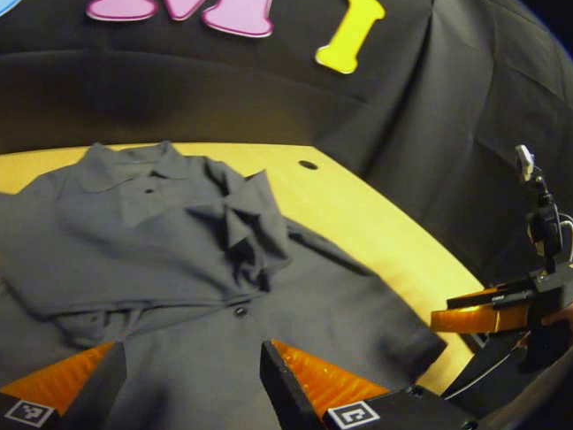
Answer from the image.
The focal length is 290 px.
Query: Pixel <313, 217> nearer to the lens than pixel <243, 359>? Return JSON.
Result: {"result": false}
Query: camera distance: pixel <224, 134> less than the garment seen at <179, 270>? Return JSON.
Result: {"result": false}
Query: Which is nearer to us in this shot, pixel <182, 94> or pixel <43, 206>? Return JSON.
Result: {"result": "pixel <43, 206>"}
Query: Who's farther from the camera here, pixel <25, 209> or pixel <266, 160>? Return JSON.
Result: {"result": "pixel <266, 160>"}
Query: how far between the garment seen at <179, 270> and pixel <243, 359>
Answer in mm. Return JSON.
Result: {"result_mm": 124}
